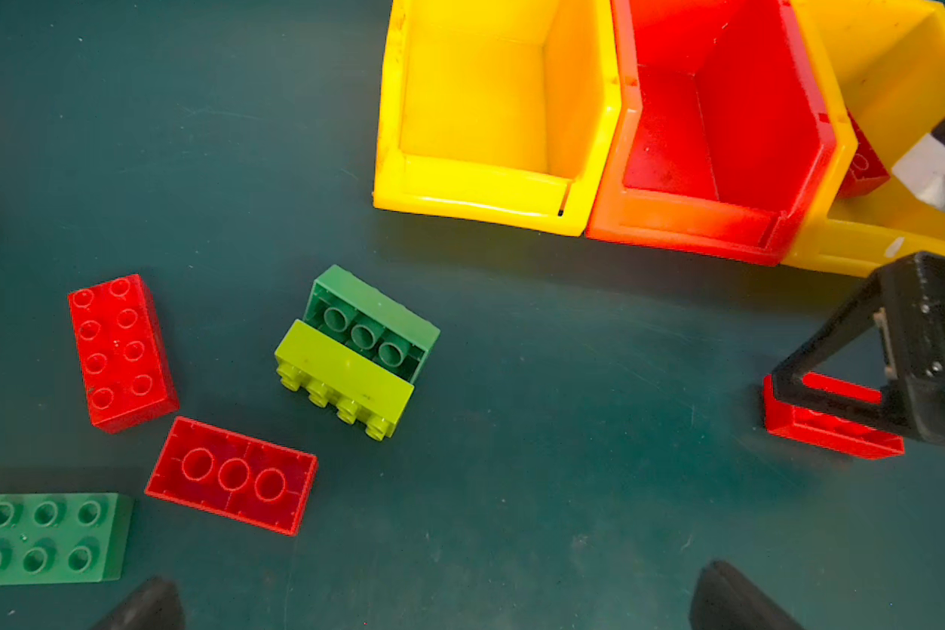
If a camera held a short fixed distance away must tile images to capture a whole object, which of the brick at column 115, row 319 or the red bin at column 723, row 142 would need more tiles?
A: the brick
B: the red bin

B

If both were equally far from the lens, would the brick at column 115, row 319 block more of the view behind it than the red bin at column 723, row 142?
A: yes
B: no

B

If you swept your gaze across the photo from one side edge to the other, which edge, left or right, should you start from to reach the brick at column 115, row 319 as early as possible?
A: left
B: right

A

